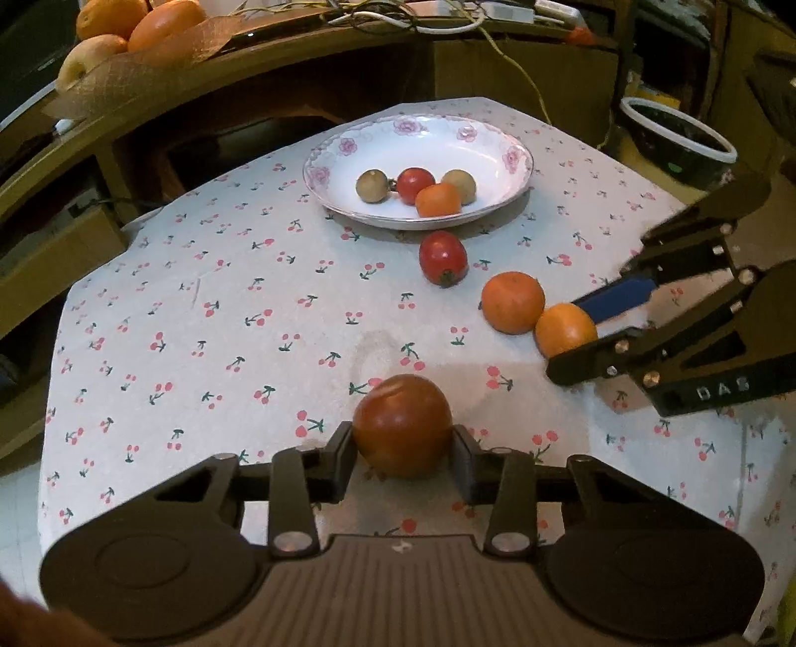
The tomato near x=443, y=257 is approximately 2.9cm in width.
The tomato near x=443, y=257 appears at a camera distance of 21.3cm.
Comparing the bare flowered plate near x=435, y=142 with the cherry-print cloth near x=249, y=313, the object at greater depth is the bare flowered plate.
